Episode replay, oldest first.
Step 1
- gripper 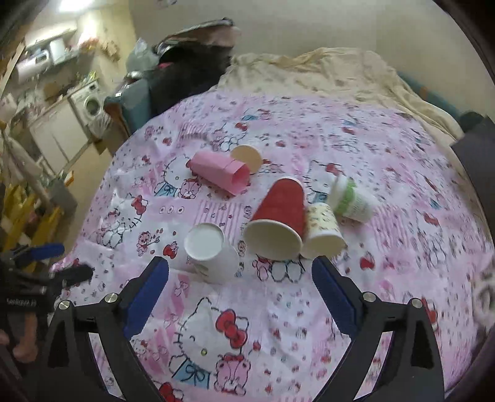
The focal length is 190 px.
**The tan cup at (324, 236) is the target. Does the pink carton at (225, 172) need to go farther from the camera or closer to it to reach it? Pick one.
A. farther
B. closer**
B. closer

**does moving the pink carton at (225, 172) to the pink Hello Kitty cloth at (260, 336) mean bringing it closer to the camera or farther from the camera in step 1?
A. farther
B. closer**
B. closer

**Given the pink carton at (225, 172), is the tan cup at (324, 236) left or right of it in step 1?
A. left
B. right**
B. right

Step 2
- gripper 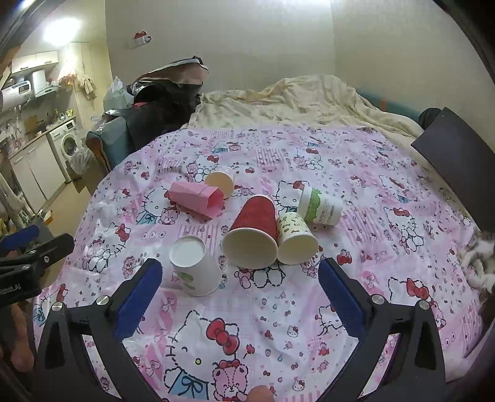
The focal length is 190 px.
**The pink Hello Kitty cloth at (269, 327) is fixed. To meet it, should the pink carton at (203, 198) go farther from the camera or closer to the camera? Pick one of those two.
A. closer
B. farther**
A. closer

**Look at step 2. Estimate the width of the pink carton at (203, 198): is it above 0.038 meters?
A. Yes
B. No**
A. Yes

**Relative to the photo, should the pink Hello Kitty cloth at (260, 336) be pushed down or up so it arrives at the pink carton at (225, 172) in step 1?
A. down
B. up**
B. up

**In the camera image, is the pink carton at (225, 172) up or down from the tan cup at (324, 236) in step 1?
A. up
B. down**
A. up

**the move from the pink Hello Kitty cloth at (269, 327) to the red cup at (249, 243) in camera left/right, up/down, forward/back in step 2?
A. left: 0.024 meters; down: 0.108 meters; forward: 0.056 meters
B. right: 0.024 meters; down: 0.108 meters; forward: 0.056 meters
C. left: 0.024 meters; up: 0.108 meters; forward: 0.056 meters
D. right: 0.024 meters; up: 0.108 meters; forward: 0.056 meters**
C. left: 0.024 meters; up: 0.108 meters; forward: 0.056 meters

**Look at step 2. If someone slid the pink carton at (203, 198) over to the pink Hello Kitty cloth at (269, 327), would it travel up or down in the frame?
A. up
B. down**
B. down

